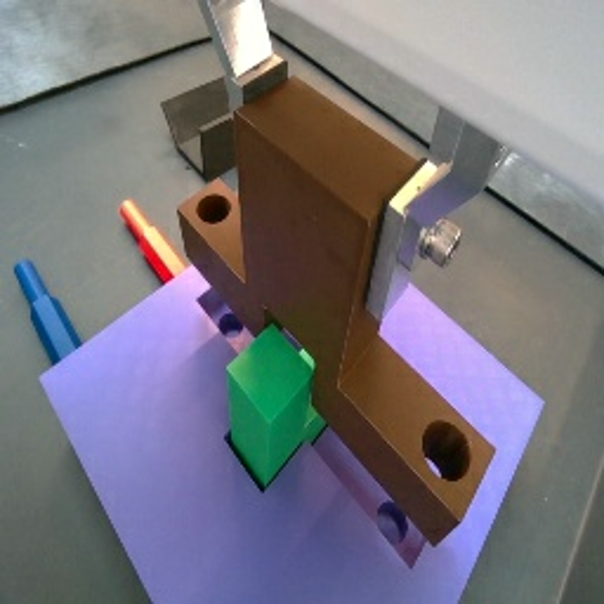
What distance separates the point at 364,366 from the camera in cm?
17.3

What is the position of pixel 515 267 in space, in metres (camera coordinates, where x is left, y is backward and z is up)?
(-0.235, -0.390, 0.029)

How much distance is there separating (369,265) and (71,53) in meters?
0.536

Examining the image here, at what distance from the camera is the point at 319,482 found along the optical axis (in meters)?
0.206

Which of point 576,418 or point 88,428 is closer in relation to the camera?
point 88,428

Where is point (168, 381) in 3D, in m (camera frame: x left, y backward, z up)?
(0.078, -0.229, -0.036)

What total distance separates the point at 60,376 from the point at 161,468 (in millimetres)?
81

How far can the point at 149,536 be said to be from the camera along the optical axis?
0.185 meters

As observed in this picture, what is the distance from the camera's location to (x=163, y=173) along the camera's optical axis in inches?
16.42

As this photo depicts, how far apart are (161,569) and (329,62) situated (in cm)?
55.4

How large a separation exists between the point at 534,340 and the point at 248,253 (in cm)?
30.1

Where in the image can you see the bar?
[322, 237]

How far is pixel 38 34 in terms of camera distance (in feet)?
1.518

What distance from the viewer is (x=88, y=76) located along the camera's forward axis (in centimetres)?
49.5

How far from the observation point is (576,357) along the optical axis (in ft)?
1.106

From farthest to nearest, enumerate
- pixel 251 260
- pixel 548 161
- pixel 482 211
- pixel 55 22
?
pixel 55 22
pixel 482 211
pixel 251 260
pixel 548 161

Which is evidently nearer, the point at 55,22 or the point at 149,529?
the point at 149,529

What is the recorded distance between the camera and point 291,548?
0.188 meters
